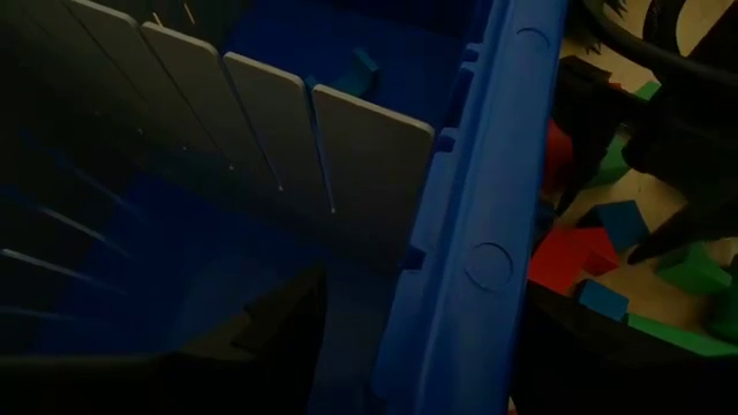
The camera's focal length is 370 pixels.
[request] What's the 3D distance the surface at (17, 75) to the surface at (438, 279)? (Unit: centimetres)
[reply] Approx. 27.0 cm
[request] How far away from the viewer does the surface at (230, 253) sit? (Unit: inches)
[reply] Approx. 11.4 in
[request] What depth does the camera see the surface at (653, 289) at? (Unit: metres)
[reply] Approx. 0.267 m
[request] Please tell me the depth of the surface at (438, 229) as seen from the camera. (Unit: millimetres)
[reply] Approx. 87 mm
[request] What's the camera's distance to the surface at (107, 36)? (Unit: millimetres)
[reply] Approx. 158 mm
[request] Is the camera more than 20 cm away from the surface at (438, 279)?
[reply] No
